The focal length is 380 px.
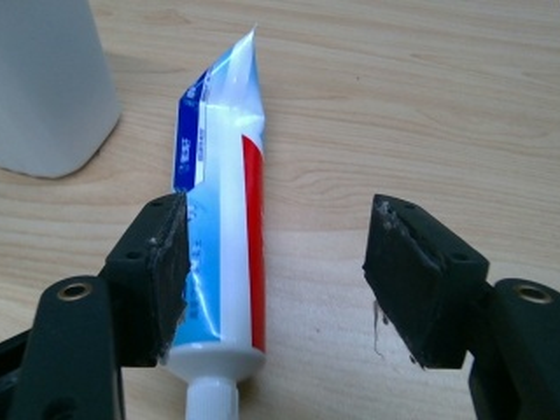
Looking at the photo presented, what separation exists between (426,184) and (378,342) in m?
0.094

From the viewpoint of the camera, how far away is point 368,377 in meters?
0.154

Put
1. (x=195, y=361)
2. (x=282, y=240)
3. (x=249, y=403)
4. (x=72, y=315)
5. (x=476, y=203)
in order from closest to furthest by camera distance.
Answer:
(x=72, y=315)
(x=195, y=361)
(x=249, y=403)
(x=282, y=240)
(x=476, y=203)

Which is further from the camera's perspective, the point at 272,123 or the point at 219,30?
the point at 219,30

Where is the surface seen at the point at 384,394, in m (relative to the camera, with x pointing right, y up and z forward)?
(0.040, -0.072, 0.151)

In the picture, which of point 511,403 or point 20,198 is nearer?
point 511,403

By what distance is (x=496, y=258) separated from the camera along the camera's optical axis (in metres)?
0.191

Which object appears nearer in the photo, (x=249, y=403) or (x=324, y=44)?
(x=249, y=403)

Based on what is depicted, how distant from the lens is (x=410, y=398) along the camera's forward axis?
0.152 metres

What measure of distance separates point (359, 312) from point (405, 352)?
0.023 meters

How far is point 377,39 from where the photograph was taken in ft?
0.966

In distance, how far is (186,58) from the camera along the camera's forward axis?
26.8 cm

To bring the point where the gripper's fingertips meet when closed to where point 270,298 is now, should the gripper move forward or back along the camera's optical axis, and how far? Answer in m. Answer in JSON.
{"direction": "forward", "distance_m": 0.057}

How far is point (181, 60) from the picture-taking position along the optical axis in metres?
0.267

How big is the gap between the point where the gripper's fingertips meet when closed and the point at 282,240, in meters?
0.075

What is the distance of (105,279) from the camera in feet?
0.225

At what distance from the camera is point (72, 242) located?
17.8 cm

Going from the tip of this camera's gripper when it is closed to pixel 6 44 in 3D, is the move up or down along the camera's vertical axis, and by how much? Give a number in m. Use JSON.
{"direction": "up", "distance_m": 0.070}

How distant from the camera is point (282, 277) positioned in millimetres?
176

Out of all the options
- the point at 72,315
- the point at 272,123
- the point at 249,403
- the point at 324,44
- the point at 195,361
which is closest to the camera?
the point at 72,315

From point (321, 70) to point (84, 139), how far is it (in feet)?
0.533

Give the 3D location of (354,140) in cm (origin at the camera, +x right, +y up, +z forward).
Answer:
(4.4, 4.1, 23.0)

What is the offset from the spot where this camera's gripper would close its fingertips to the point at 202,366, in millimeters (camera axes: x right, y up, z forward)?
(-24, -44, 8)

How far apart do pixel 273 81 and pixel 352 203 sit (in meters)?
0.109

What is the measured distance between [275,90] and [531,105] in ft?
0.543

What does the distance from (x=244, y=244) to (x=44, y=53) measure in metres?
0.118

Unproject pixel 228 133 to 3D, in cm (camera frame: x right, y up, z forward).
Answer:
(-2.6, 3.8, 18.7)
